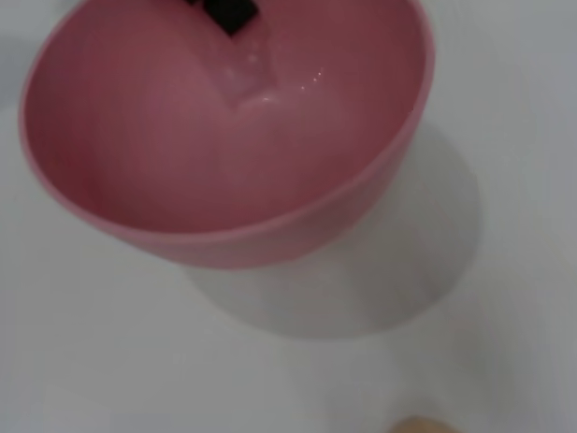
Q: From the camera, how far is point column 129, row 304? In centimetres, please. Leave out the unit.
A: 26.2
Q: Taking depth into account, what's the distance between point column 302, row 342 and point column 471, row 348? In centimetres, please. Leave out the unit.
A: 7.3
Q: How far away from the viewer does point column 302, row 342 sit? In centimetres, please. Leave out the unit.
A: 24.9
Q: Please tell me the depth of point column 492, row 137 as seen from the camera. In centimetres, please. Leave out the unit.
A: 30.7
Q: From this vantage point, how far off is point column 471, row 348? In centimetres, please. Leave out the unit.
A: 24.5
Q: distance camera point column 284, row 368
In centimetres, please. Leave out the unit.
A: 24.3
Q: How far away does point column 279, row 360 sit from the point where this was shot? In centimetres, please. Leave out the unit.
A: 24.5
